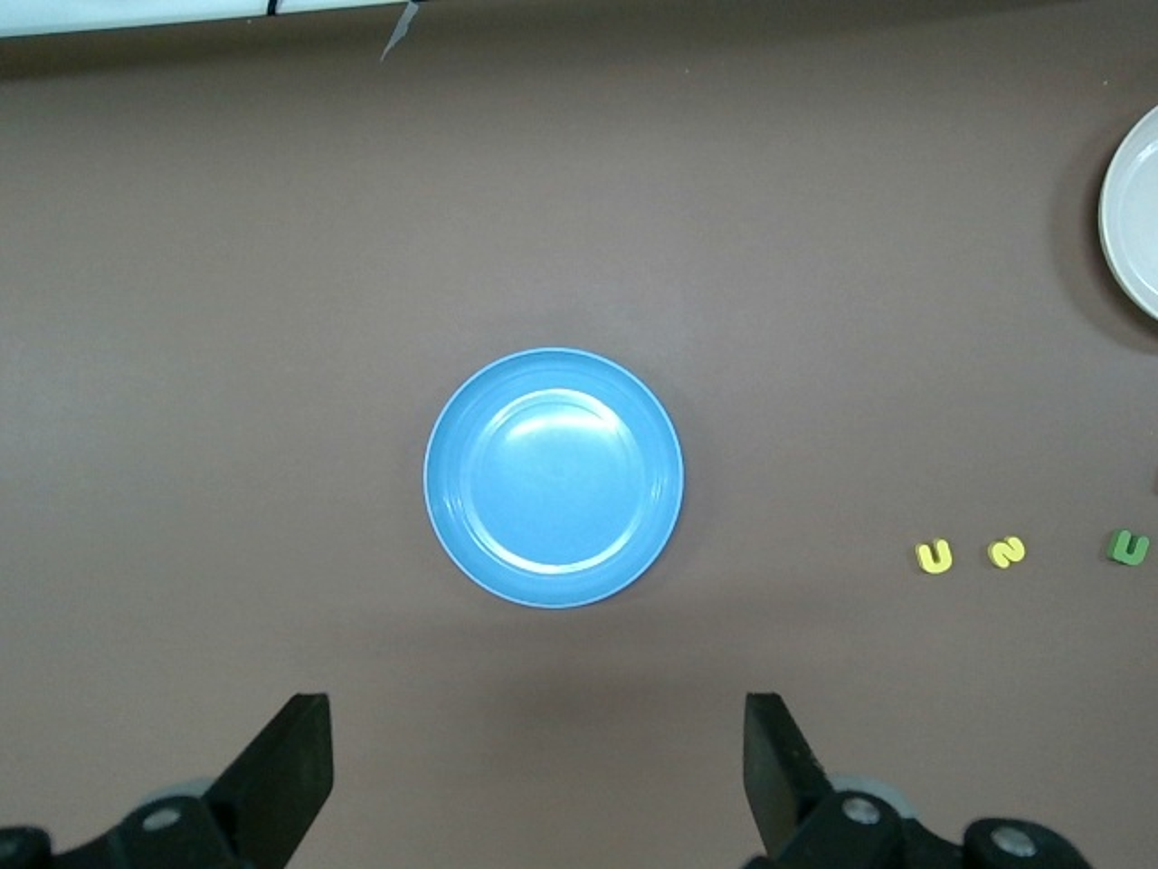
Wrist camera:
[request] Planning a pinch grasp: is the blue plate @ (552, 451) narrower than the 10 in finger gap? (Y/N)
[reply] Y
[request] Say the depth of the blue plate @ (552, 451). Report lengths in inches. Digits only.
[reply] 21.7
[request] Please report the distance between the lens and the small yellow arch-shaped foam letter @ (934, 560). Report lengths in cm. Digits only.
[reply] 54.3
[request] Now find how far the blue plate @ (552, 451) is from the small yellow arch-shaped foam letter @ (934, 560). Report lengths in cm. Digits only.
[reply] 30.9
